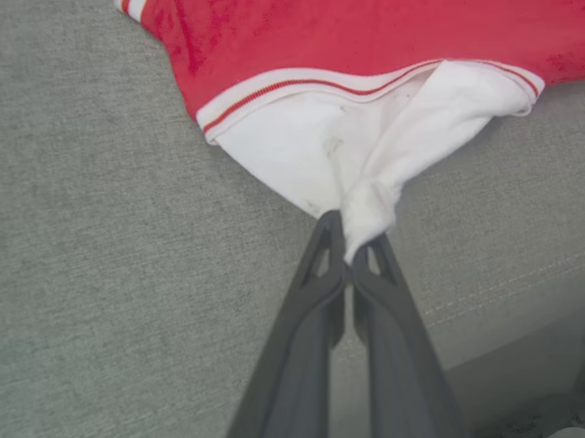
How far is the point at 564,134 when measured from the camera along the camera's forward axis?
0.214 metres

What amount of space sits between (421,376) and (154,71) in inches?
7.36

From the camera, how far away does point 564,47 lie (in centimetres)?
20.7

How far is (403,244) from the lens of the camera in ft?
0.617

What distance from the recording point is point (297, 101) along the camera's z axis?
7.11 inches

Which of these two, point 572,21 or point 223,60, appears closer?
point 223,60

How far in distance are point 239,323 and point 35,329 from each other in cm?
7.3

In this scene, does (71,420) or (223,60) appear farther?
(223,60)

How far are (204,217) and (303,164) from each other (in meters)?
0.048

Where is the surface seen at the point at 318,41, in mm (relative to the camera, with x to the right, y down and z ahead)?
(13, -90, 205)

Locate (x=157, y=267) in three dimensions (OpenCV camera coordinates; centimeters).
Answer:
(-5.2, 1.9, 17.7)

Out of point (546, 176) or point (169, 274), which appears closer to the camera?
point (169, 274)

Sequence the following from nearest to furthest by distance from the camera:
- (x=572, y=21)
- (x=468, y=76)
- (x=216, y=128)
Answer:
(x=468, y=76) → (x=216, y=128) → (x=572, y=21)

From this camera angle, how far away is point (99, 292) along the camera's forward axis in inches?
6.85

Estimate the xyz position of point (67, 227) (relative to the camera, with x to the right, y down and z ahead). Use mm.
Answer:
(-87, 3, 179)

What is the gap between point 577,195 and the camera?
21.0 cm

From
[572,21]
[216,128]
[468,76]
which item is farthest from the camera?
[572,21]

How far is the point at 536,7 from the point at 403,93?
0.140m

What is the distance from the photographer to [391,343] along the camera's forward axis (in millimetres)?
67

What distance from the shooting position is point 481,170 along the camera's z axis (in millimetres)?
201

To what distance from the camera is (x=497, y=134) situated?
0.677 feet

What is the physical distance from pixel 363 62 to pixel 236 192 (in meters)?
0.091

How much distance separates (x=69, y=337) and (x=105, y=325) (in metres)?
0.013
